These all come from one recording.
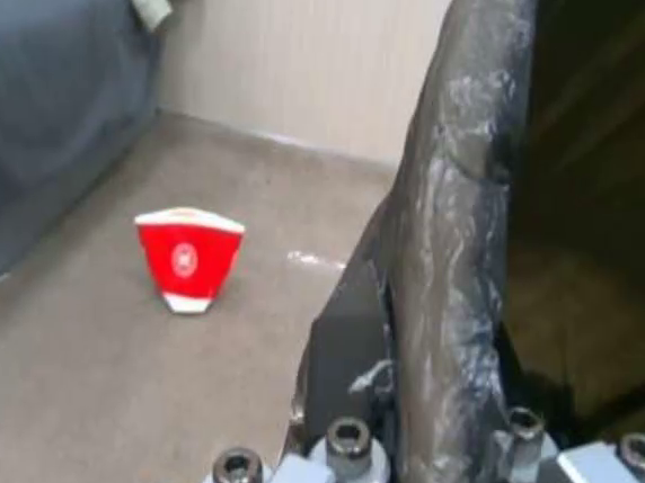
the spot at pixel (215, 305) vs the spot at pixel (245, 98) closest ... spot at pixel (215, 305)
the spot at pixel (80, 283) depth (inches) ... 32
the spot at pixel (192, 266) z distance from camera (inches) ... 32
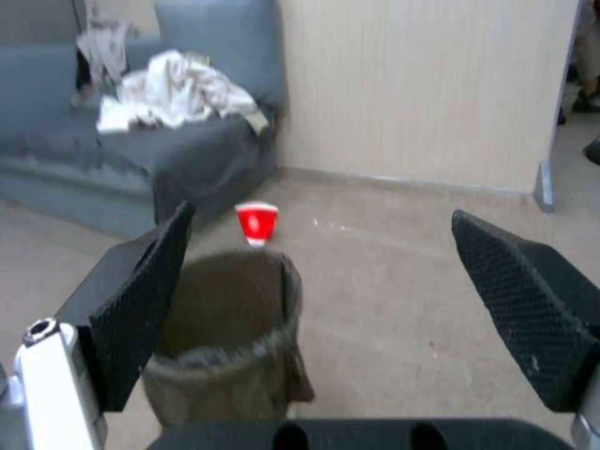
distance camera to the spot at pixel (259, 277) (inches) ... 22
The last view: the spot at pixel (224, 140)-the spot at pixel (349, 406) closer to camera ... spot at pixel (349, 406)
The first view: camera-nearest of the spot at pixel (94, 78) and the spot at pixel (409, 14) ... spot at pixel (94, 78)
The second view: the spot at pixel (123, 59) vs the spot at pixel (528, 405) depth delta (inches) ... 43
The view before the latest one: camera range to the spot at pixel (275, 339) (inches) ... 32
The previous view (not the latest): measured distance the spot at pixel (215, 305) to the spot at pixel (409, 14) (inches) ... 29
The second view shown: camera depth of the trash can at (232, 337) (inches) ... 23
